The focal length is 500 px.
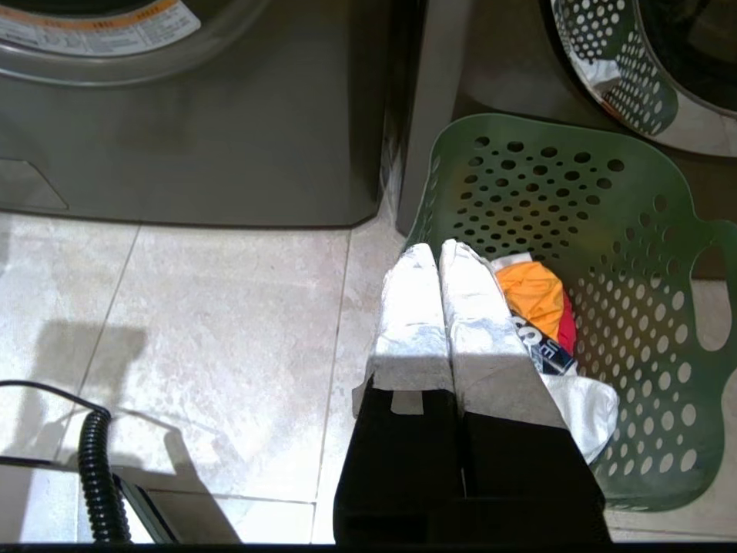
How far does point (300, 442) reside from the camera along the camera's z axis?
0.66 meters

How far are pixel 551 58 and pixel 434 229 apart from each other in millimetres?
266

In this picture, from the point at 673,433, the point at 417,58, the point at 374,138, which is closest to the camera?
the point at 673,433

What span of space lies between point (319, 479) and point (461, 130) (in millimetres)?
466

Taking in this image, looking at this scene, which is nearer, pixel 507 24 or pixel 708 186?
pixel 507 24

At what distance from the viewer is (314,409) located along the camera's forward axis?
0.69 metres

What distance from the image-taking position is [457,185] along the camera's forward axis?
0.62 m

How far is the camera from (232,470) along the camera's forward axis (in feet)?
2.12

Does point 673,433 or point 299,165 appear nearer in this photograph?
point 673,433

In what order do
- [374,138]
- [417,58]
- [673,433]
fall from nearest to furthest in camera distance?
1. [673,433]
2. [417,58]
3. [374,138]

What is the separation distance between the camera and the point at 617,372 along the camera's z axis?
559mm

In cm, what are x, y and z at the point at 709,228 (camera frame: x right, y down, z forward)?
(32.4, -4.6, 44.9)

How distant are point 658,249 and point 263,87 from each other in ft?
1.56

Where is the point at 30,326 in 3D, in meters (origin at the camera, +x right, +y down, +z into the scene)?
(-0.483, 0.072, 0.730)

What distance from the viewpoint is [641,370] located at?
513mm

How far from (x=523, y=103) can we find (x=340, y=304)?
393mm

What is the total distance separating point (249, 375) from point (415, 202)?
0.34 metres

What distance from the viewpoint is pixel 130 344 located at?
2.369ft

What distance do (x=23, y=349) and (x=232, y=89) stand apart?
47.7 centimetres

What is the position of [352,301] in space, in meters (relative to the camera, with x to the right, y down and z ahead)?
(-0.025, 0.038, 0.766)

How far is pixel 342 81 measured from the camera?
556 mm

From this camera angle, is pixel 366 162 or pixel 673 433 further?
pixel 366 162

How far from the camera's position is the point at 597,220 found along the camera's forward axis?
2.047 feet
